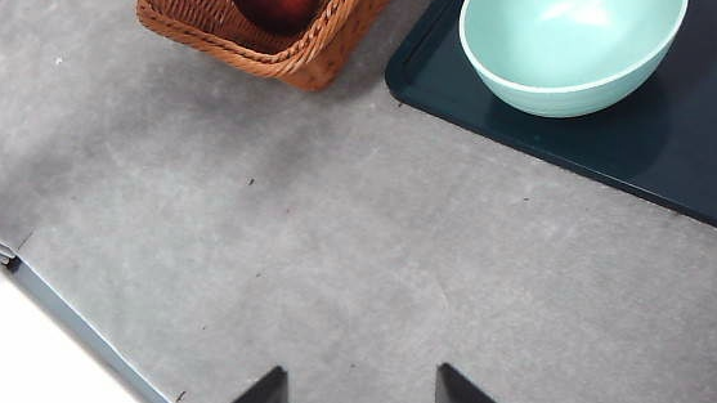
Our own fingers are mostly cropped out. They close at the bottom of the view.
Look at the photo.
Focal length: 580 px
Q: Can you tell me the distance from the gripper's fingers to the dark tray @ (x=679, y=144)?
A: 28.6 centimeters.
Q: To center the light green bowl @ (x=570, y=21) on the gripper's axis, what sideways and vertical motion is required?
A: Right: 13.8 centimeters / up: 7.1 centimeters.
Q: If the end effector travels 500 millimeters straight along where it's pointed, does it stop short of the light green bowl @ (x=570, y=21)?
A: No.
